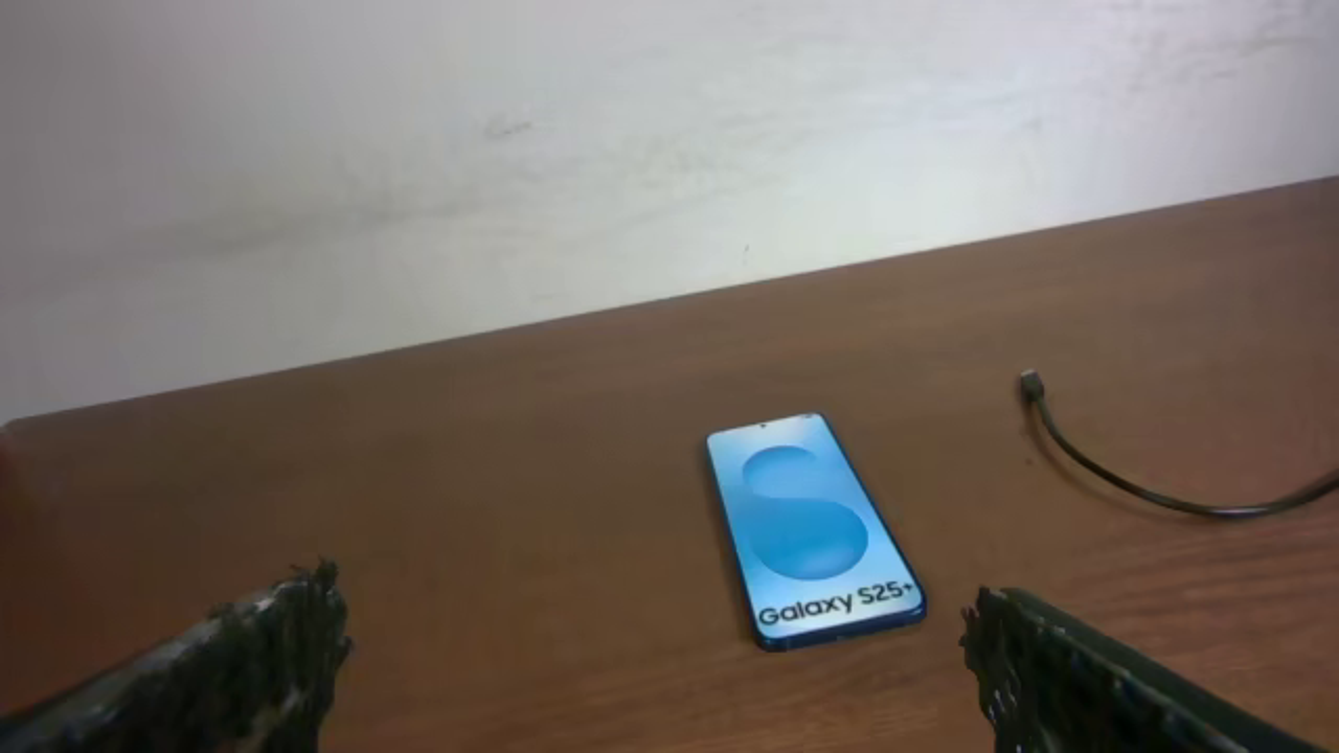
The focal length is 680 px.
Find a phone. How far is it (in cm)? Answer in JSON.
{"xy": [833, 588], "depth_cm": 30.5}
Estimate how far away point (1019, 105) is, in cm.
58.4
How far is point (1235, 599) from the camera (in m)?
0.275
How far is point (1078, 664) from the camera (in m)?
0.075
